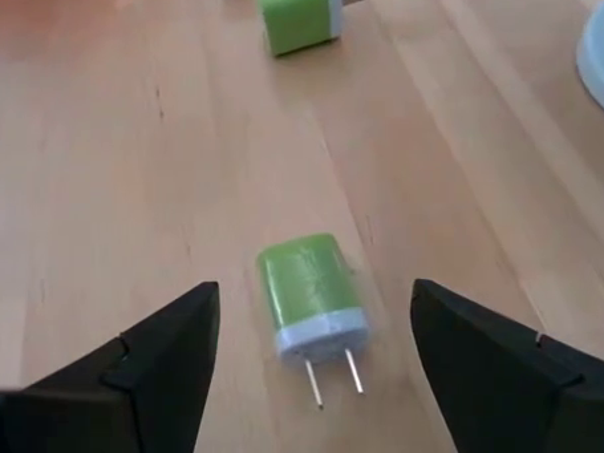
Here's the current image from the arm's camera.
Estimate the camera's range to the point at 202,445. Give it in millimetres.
Around 140 mm.

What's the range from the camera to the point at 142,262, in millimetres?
Somewhere near 175 mm.

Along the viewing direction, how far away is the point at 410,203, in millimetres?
I'd estimate 174 mm.

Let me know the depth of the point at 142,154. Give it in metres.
I'd say 0.203 m.

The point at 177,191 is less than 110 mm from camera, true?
no

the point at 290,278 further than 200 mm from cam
no

